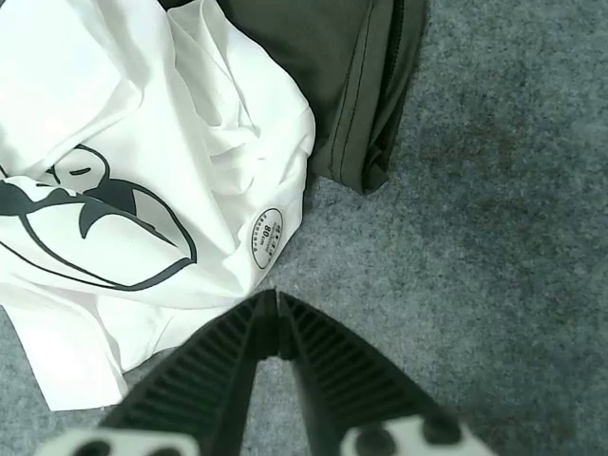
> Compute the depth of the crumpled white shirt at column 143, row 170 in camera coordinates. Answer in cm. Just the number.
22.6
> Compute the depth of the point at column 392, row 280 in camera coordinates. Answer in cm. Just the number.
25.9
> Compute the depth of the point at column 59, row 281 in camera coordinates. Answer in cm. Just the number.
20.4
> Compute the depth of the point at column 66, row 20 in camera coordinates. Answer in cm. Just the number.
19.2
